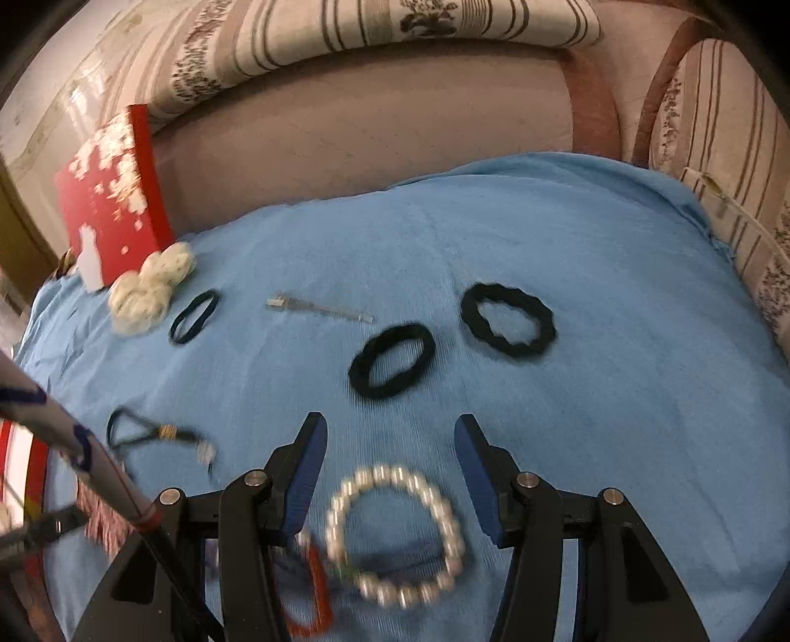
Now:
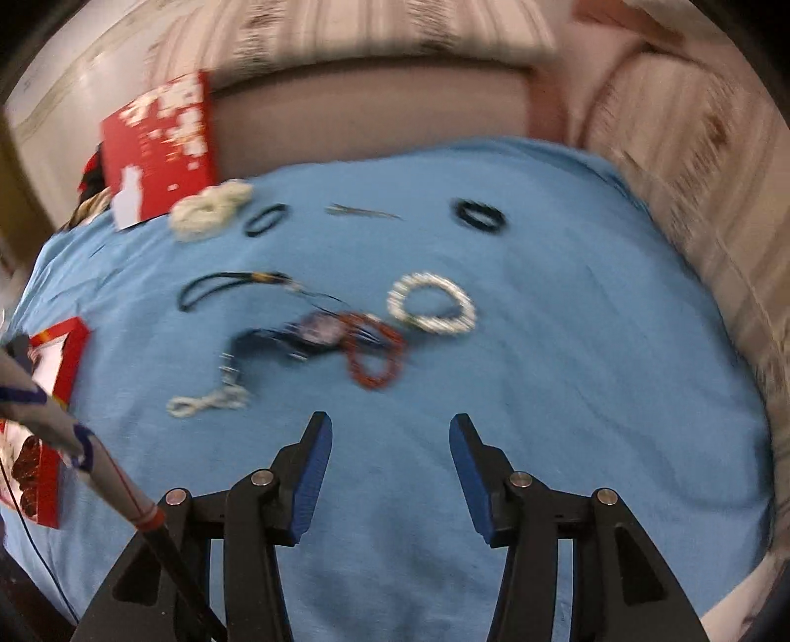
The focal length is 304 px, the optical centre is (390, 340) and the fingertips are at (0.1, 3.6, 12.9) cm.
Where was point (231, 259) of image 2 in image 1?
[153, 379]
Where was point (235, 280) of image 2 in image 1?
[145, 433]
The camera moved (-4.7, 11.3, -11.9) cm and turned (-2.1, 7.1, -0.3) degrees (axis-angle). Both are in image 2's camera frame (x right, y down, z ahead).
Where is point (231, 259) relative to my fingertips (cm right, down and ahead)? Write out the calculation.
Same point in image 1: (153, 379)
Lens distortion: too large to triangulate
Depth by eye ≈ 29.0 cm
Right of the camera ≈ -17.3 cm
Down from the camera ≈ -8.8 cm
Offset = (right, down, depth) − fingertips = (-17.3, -8.8, 29.0) − (0.1, 3.6, 12.9) = (-17.4, -12.4, 16.1) cm
If I closed now, would that point be between the fingertips? no
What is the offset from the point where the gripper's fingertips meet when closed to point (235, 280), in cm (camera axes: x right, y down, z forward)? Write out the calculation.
Same point in image 1: (145, 433)
Lens distortion: too large to triangulate
Depth by eye ≈ 26.5 cm
Right of the camera ≈ -15.1 cm
Down from the camera ≈ -5.8 cm
Offset = (right, down, depth) − fingertips = (-15.1, -5.8, 26.5) − (0.1, 3.6, 12.9) = (-15.2, -9.4, 13.6) cm
If I closed now, would that point be between the fingertips? no
